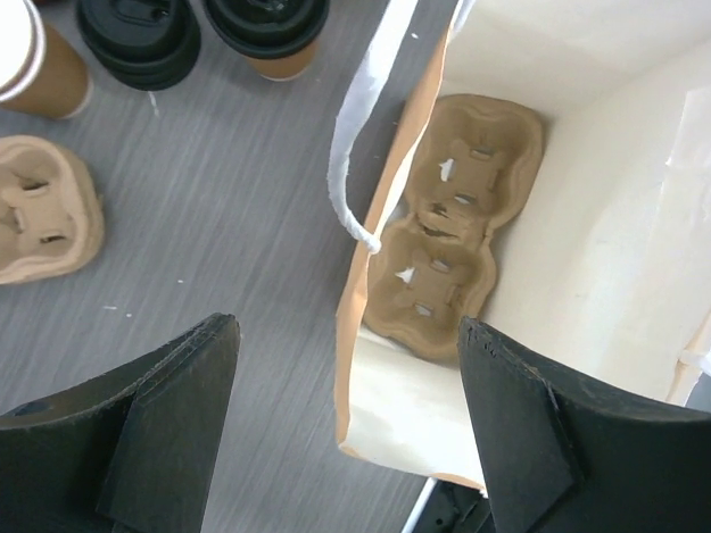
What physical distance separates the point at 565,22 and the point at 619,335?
0.159 metres

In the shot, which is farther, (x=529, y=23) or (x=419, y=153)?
(x=419, y=153)

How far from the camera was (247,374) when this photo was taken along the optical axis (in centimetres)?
40.8

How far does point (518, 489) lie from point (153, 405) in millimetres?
79

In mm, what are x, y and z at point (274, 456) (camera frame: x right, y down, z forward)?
(-75, 177, 413)

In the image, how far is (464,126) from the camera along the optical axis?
379 millimetres

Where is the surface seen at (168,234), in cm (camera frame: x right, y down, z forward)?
(-16.7, -2.8, 39.8)

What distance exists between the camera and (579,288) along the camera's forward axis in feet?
0.791

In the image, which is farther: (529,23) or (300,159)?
(300,159)

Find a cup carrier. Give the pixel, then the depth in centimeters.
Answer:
(453, 223), 35.7 centimeters

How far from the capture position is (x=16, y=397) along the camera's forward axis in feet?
1.303

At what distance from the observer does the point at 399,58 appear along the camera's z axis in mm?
404

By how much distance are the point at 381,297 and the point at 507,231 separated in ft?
0.387

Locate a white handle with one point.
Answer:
(358, 98)

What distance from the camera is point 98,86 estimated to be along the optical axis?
0.389 metres

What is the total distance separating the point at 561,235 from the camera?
0.912ft

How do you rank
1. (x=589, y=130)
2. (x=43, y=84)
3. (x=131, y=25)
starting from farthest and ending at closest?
(x=131, y=25) > (x=43, y=84) > (x=589, y=130)

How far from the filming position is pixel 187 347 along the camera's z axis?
0.366 feet

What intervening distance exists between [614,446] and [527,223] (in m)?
0.292
